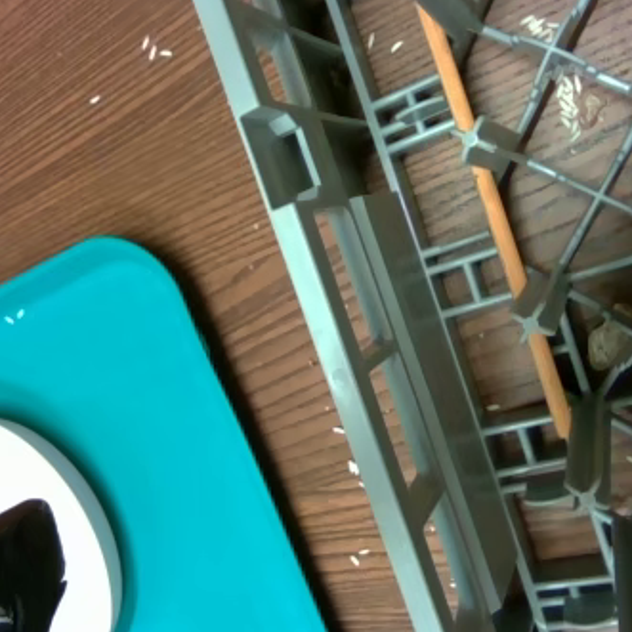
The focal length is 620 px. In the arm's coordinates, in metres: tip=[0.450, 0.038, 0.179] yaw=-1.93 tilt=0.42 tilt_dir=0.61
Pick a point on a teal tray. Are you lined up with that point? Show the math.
Teal tray: pixel (88, 369)
Where the gripper would land: (505, 312)
Error right in the picture: about -0.234 m
Error up in the picture: about -0.051 m
Picture right, in the arm's axes = (cos(yaw), sin(yaw)) = (cos(-1.93), sin(-1.93)) = (-0.352, -0.936)
Picture up, in the arm's axes = (-sin(yaw), cos(yaw)) = (0.936, -0.352)
Move = error right * picture right + error up * picture up = -0.234 * (-0.352, -0.936) + (-0.051) * (0.936, -0.352) = (0.035, 0.237) m
Target = tip + move = (0.450, 0.038) + (0.035, 0.237) = (0.485, 0.275) m
Distance to move = sqrt(0.035^2 + 0.237^2) = 0.240 m
Lined up (within 0.02 m)? 0.240 >= 0.02, so no
